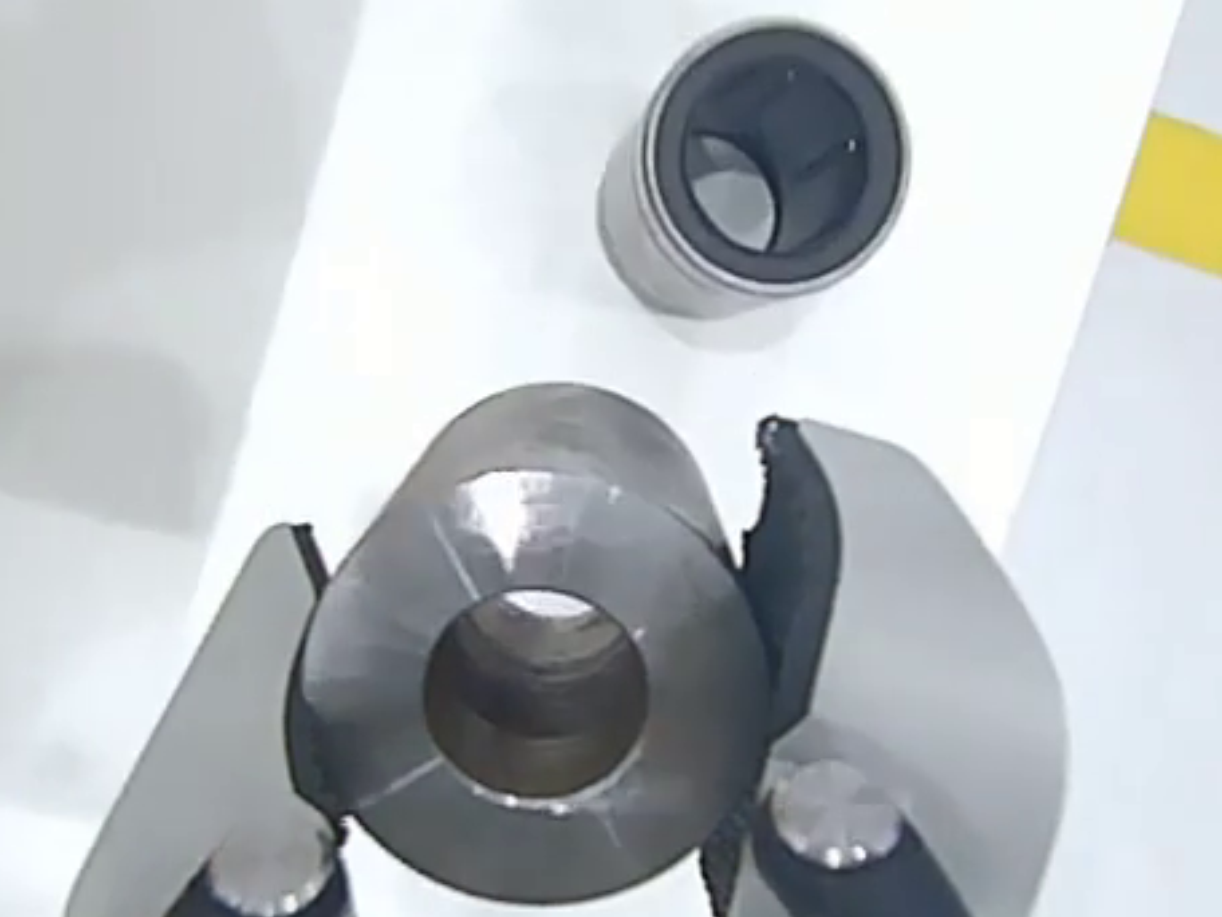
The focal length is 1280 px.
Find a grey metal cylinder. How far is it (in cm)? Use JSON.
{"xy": [539, 658], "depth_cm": 11.2}
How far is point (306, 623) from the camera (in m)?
0.105
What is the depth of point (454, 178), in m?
0.305
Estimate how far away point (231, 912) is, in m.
0.087
